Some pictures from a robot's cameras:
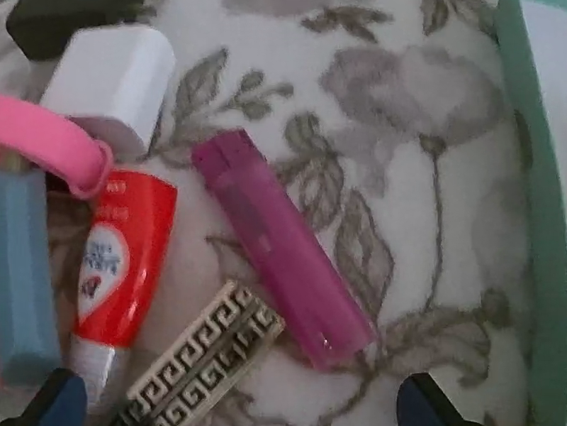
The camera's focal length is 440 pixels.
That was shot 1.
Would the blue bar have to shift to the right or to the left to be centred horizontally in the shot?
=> Right
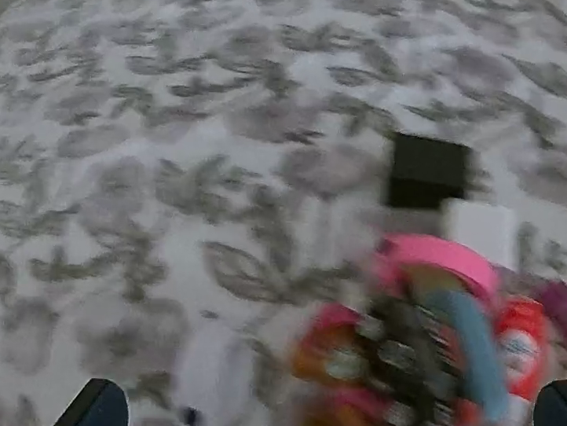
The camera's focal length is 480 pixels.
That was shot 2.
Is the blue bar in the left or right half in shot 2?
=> Right
